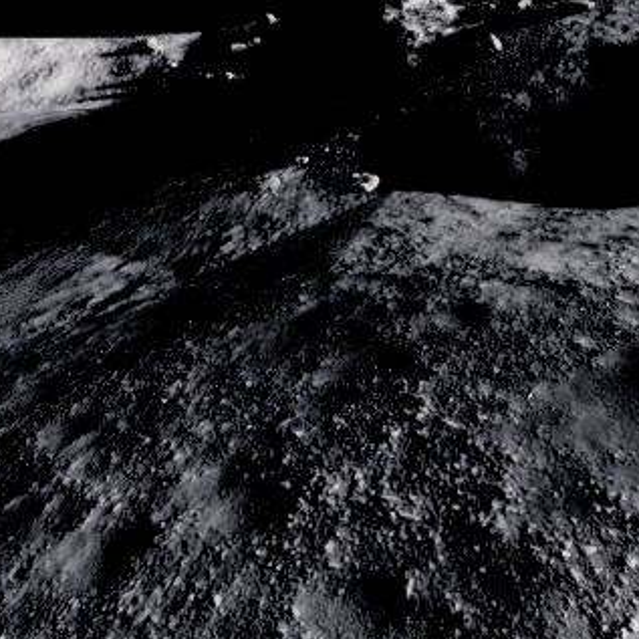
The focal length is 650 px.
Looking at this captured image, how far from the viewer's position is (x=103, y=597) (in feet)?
14.1

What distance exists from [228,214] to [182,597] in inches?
503

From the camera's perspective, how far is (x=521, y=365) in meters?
5.61

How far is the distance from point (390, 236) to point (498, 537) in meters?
8.09

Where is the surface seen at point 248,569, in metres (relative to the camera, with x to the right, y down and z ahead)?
(-0.43, 1.60, 4.14)

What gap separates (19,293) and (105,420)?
28.3ft

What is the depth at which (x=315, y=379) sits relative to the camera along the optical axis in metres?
6.41

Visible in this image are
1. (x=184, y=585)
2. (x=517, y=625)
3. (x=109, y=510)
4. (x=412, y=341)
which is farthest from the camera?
(x=412, y=341)

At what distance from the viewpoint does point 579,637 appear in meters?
3.03

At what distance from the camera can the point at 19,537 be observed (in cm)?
520

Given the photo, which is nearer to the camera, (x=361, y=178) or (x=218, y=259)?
(x=218, y=259)

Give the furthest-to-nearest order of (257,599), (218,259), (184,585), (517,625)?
(218,259)
(184,585)
(257,599)
(517,625)

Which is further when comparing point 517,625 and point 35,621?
point 35,621

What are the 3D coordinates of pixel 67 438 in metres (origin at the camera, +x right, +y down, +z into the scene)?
(-2.40, 1.16, 6.56)

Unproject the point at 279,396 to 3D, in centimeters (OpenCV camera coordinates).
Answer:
(-36, 75, 627)

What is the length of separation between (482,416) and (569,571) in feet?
5.76

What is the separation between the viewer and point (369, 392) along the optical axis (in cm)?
590

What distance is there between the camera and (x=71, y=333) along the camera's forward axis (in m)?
10.8

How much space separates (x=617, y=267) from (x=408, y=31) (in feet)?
76.2

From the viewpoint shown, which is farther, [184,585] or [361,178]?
[361,178]

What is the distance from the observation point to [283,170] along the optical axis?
18.5 m

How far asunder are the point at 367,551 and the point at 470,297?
4.07 meters

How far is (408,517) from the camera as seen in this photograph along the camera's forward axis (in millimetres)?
4178
